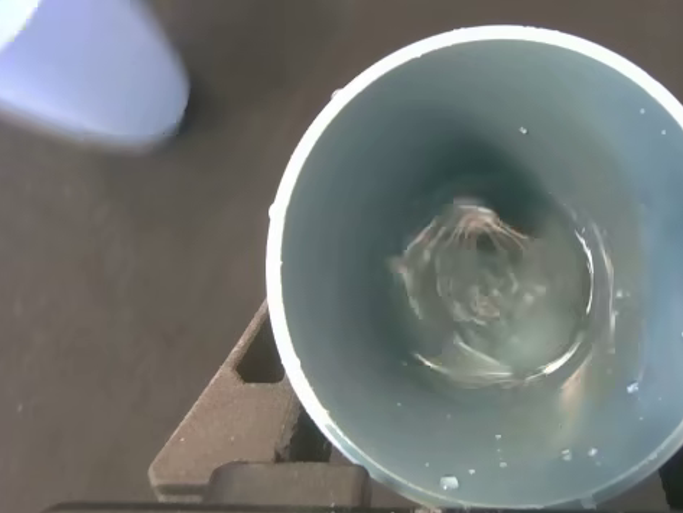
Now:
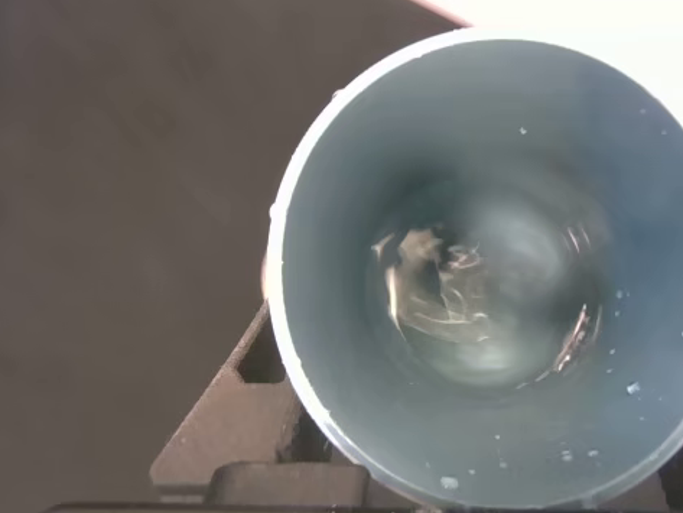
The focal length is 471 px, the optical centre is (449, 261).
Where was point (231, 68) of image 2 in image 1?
[592, 24]
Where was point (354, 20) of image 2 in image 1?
out of view
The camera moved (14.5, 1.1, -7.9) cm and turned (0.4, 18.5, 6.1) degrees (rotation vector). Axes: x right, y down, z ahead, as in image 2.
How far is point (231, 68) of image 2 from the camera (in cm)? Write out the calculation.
Match in image 1: (592, 24)
Lens distortion: small
With the camera's turn undone = (592, 24) rotated by (-0.4, -18.5, -6.1) degrees = (411, 31)
Shift in x = 411 - 231 = 180 px
Pixels from centre = 411 - 449 = -38 px
Depth = (focal length * move right - pixels from centre * move ahead) / shift = (471 * 14.5 - (-38) * (-7.9)) / 180 = (6829.5 - 300.2) / 180 = 6529.3 / 180 = 36.3 cm
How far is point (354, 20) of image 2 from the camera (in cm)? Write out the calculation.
Match in image 1: out of view, so can't triangulate
Estimated depth ~ 39.0 cm
